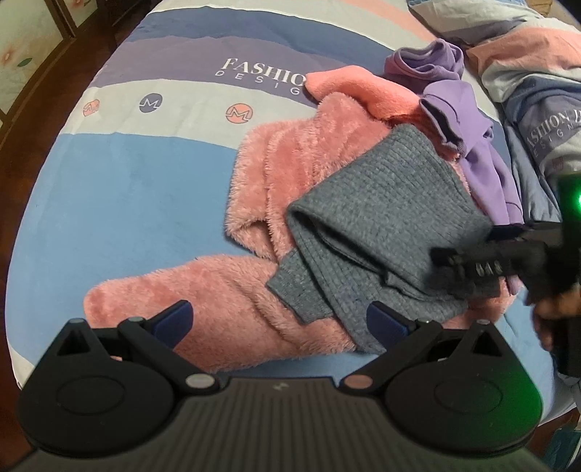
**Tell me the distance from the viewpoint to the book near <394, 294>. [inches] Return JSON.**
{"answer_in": null}

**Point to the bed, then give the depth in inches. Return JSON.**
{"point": [120, 203], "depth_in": 12}

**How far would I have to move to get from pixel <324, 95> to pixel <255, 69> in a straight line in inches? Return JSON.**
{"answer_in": 5}

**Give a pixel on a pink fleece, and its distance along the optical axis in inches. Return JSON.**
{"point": [203, 291], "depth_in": 11}

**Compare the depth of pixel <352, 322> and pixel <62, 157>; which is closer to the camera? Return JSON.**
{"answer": "pixel <352, 322>"}

